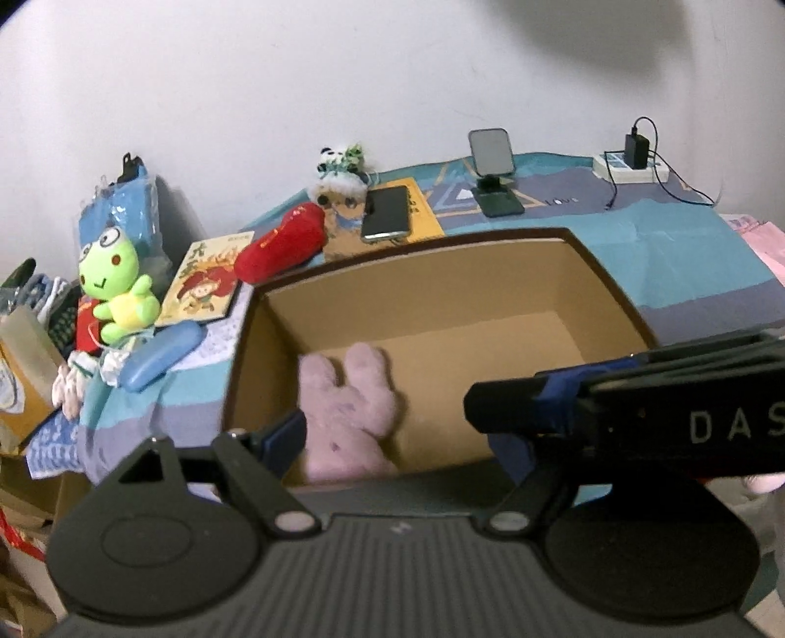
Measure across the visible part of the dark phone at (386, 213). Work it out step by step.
True size: about 7.3 cm
Edge pixels: (364, 215), (408, 212)
Size in the image = sqrt((408 - 364)^2 + (215 - 212)^2) = 44 px
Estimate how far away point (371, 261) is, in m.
0.34
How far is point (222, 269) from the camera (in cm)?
54.9
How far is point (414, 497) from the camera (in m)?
0.21
